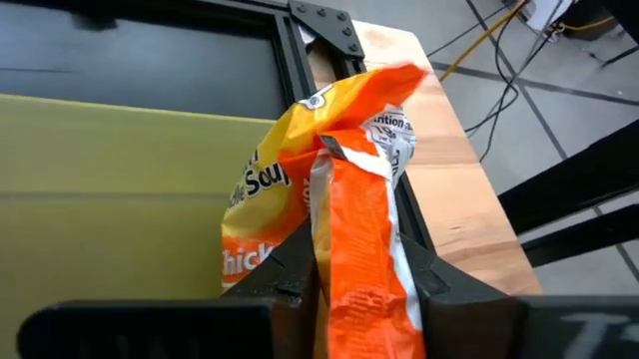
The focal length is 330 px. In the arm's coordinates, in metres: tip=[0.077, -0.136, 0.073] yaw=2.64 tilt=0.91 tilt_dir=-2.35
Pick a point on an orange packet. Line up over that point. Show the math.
Orange packet: pixel (339, 170)
Spot straight below the gripper: (283, 282)
Gap right in the picture ≈ -0.017 m (as if seen from straight overhead; perspective puts the point's pixel right of the landing spot)
Gap up in the picture ≈ 0.003 m
Picture right, in the arm's axes = (cos(yaw), sin(yaw)) = (cos(2.64), sin(2.64)) = (-0.877, 0.481)
Picture up, in the arm's axes = (-sin(yaw), cos(yaw)) = (-0.481, -0.877)
Move = gap right · picture right + gap up · picture up = -0.017 · (-0.877, 0.481) + 0.003 · (-0.481, -0.877) = (0.013, -0.011) m
Target = tip + move = (0.077, -0.136) + (0.013, -0.011) = (0.090, -0.147) m
Distance to move = √(0.013² + (-0.011)²) = 0.017 m
Lined up to begin with (within 0.02 m)? 0.017 < 0.02, so yes
